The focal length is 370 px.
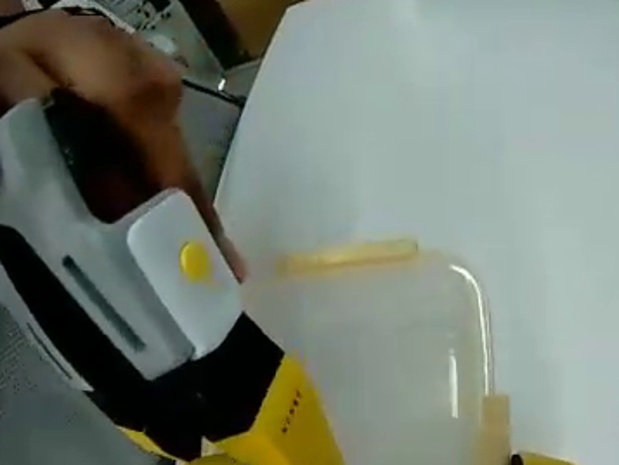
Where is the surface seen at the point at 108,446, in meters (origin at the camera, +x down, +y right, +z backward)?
(0.143, -0.153, -0.200)

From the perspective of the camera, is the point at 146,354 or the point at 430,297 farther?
the point at 430,297

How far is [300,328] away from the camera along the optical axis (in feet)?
0.721

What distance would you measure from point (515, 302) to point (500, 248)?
35 mm

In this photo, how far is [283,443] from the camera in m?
0.081

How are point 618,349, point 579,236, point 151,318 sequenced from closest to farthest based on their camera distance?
point 151,318 < point 618,349 < point 579,236

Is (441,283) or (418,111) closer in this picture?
(441,283)

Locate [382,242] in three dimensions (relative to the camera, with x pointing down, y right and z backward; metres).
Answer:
(0.006, 0.046, -0.227)

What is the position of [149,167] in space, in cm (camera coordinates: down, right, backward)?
(-1.7, -4.1, -8.6)

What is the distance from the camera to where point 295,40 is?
16.99 inches

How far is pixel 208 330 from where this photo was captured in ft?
0.240

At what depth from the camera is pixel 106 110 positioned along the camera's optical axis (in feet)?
0.248

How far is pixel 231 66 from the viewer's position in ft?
6.800

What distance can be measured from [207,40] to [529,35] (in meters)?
2.085

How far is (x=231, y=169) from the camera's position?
33.0 cm

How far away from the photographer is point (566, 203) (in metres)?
0.188

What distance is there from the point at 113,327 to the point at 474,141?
0.818 feet

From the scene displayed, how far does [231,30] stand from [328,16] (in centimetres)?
174.5

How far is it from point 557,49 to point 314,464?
1.254 ft

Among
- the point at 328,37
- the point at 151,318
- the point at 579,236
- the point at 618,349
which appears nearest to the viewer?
the point at 151,318

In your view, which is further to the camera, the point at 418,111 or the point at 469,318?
the point at 418,111

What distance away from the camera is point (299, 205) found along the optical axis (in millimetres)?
271

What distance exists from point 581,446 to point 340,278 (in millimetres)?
173
